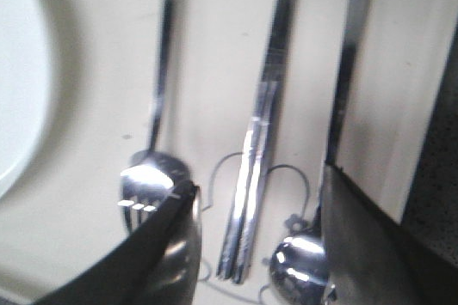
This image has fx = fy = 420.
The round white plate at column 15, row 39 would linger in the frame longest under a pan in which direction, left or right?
Left
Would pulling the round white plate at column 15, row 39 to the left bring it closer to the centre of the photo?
No
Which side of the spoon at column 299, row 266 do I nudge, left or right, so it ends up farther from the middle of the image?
Left
